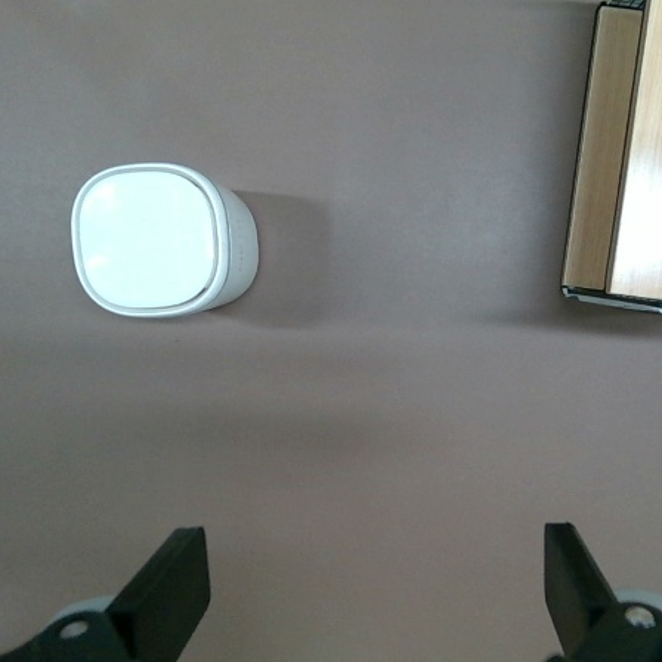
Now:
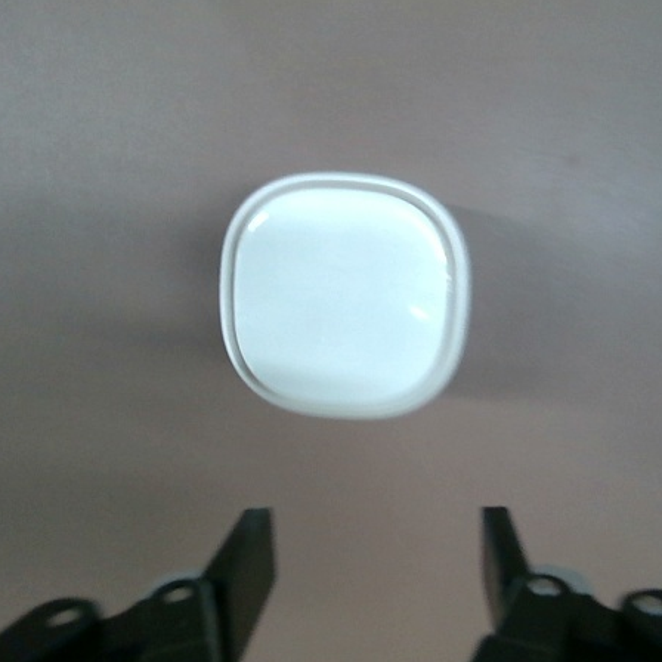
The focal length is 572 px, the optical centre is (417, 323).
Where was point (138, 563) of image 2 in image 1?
[65, 485]
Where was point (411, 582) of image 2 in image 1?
[269, 477]
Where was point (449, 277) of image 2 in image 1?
[208, 218]
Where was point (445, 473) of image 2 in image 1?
[280, 387]
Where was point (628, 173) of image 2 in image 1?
[372, 155]
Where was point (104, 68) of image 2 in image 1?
[12, 128]
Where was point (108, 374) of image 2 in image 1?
[32, 340]
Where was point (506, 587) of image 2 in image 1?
on the gripper
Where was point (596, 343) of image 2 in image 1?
[372, 277]
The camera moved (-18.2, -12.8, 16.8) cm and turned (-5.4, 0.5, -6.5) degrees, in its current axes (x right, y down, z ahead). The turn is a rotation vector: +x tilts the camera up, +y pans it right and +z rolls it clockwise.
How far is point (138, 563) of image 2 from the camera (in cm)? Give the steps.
In image 1: (65, 485)
Lens distortion: small
With the camera's turn undone = (65, 485) rotated by (5.4, -0.5, 6.5) degrees = (52, 389)
Disparity in y = 389 − 563 = -174 px
Pixels from centre = 389 − 323 = 66 px
Depth = (focal length × move down − pixels from centre × move ahead) ÷ disparity = (572 × (-12.8) − 66 × 16.8) ÷ (-174) = (-7321.6 − 1108.8) ÷ (-174) = -8430.4 ÷ (-174) = 48.5 cm
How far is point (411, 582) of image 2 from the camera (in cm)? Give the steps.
In image 1: (269, 477)
Lens distortion: small
With the camera's turn undone = (269, 477) rotated by (5.4, -0.5, 6.5) degrees = (253, 403)
Disparity in y = 403 − 582 = -179 px
Pixels from centre = 403 − 323 = 80 px
Depth = (focal length × move down − pixels from centre × move ahead) ÷ disparity = (572 × (-12.8) − 80 × 16.8) ÷ (-179) = (-7321.6 − 1344) ÷ (-179) = -8665.6 ÷ (-179) = 48.4 cm
